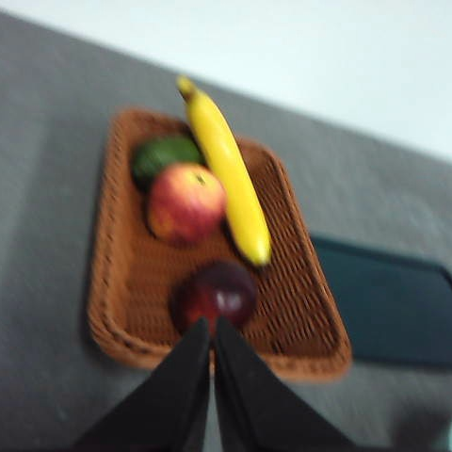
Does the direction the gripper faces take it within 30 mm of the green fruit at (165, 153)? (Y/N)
N.

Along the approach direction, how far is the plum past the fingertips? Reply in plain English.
Counting only the direction the gripper points, the plum is ahead of the jaw tips by 167 mm.

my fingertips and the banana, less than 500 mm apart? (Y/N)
Y.

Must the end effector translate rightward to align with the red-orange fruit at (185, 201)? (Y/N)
N.

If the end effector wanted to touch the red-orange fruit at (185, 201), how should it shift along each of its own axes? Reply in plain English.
The hand-frame displacement from the fingertips to the red-orange fruit at (185, 201) is 24 mm left, 35 mm down and 236 mm forward.

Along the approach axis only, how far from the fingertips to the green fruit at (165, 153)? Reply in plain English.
The forward offset of the green fruit at (165, 153) from the gripper's fingertips along the tool axis is 299 mm.

